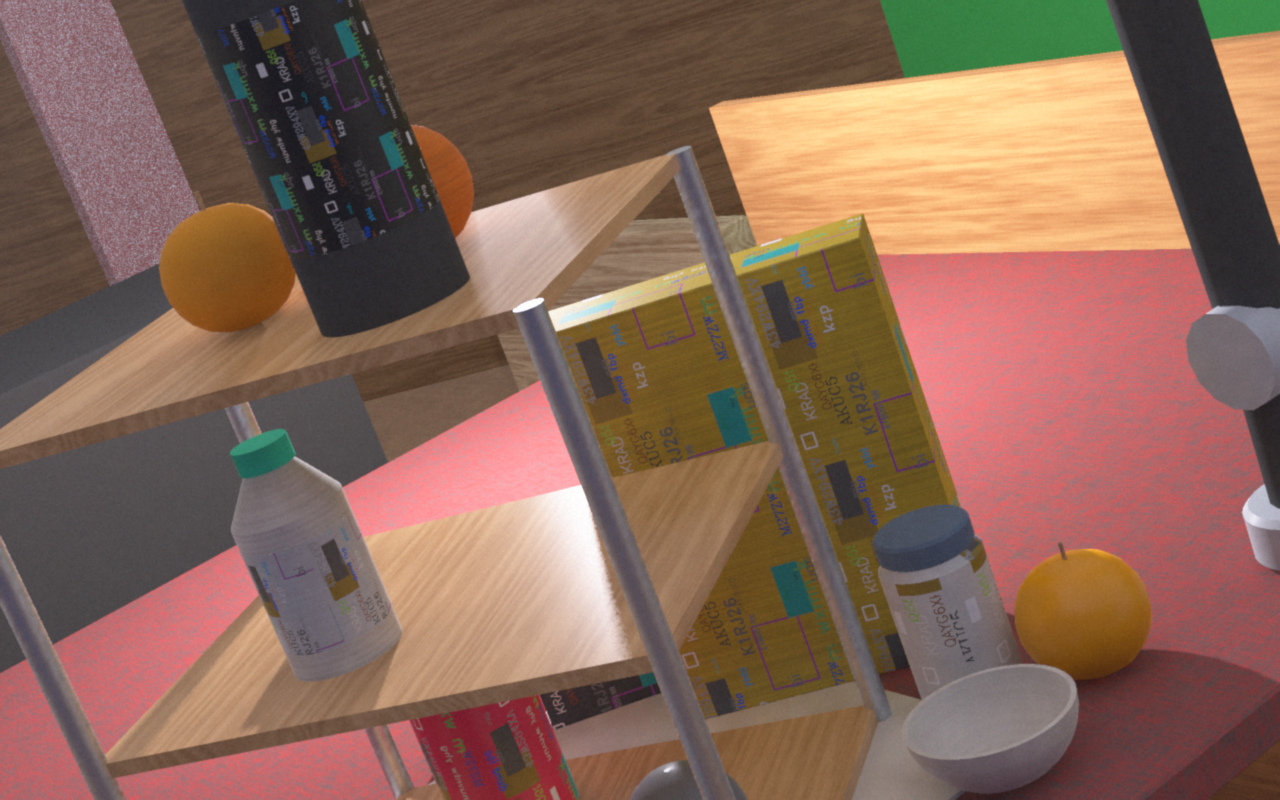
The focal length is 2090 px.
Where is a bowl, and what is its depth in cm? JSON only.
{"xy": [994, 724], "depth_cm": 113.3}
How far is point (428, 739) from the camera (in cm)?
118.2
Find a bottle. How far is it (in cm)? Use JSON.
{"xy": [309, 562], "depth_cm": 104.2}
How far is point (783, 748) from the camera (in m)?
1.199
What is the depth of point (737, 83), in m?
4.500
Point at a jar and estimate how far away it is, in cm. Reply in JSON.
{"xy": [943, 596], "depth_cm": 114.7}
